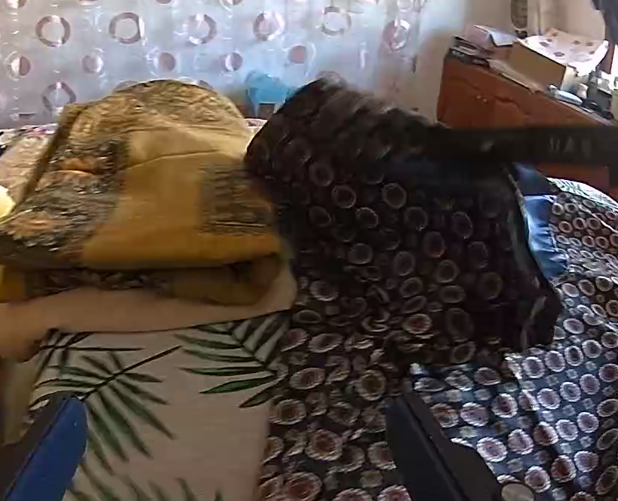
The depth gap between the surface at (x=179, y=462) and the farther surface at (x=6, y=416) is 209 mm.
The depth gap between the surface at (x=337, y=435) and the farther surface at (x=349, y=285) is 74 mm.
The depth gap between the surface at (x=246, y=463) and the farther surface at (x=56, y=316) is 45 mm.
